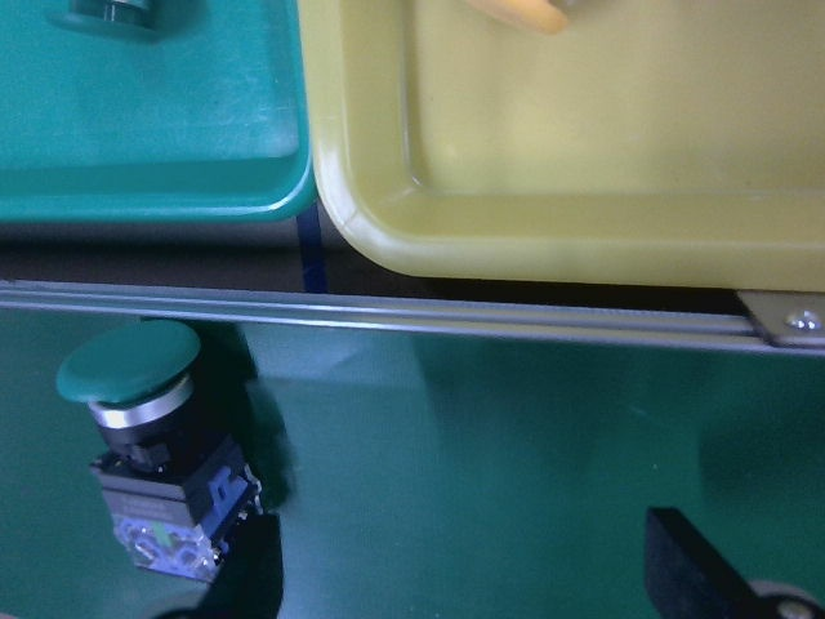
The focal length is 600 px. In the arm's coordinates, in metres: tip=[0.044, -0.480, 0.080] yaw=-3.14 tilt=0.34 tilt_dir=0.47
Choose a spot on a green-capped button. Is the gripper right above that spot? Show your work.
Green-capped button: pixel (121, 366)
Going straight down, the gripper lands at: (473, 489)
Error right in the image ~ -0.106 m
Error up in the image ~ 0.035 m
Image right, in the arm's axes = (cos(yaw), sin(yaw)) = (cos(-3.14), sin(-3.14)) = (-1.000, -0.002)
Image up, in the arm's axes = (-sin(yaw), cos(yaw)) = (0.002, -1.000)
Move = error right * image right + error up * image up = -0.106 * (-1.000, -0.002) + 0.035 * (0.002, -1.000) = (0.106, -0.035) m
New position = tip + move = (0.044, -0.480) + (0.106, -0.035) = (0.150, -0.515) m
Distance to move = sqrt(0.106**2 + (-0.035)**2) = 0.112 m
Lined up (within 0.02 m)? 0.112 >= 0.02, so no
